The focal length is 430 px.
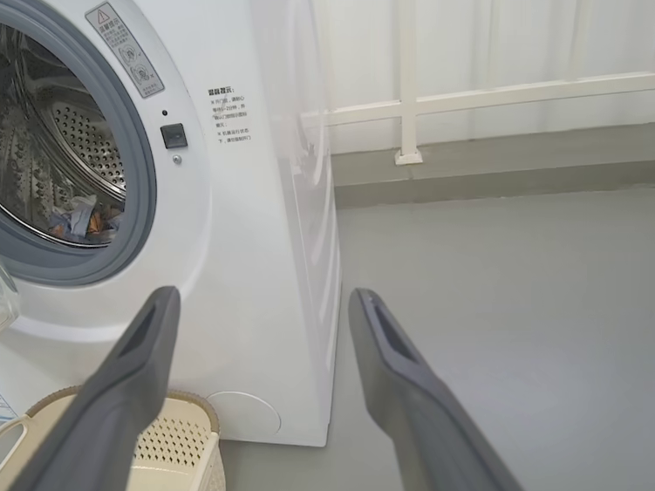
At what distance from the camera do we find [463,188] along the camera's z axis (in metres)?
1.120

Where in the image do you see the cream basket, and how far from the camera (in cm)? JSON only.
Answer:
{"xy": [182, 448], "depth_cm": 53.6}

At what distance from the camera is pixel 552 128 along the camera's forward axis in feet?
3.980

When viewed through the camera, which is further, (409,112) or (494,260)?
(409,112)

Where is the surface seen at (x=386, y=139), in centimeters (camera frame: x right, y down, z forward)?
(15.7, -28.7, 118.9)

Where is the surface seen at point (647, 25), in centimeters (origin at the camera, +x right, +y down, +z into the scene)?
(70.5, -48.8, 102.5)

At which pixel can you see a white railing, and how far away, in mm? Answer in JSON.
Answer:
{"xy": [521, 93], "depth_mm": 1079}

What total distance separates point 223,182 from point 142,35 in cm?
13.8

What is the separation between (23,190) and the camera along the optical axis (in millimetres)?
595

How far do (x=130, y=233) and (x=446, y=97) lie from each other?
2.955 feet

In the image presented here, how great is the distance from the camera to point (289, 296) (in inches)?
16.96

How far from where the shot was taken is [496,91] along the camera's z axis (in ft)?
3.532

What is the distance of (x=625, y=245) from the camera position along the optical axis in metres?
0.932

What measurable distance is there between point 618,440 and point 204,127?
2.005ft

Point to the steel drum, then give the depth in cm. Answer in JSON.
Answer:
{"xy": [85, 143], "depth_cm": 66.8}

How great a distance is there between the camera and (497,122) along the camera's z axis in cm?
120.7

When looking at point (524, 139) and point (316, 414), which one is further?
point (524, 139)

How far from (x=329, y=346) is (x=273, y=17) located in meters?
0.438

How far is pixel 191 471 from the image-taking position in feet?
1.789

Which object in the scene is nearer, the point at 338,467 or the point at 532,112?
the point at 338,467
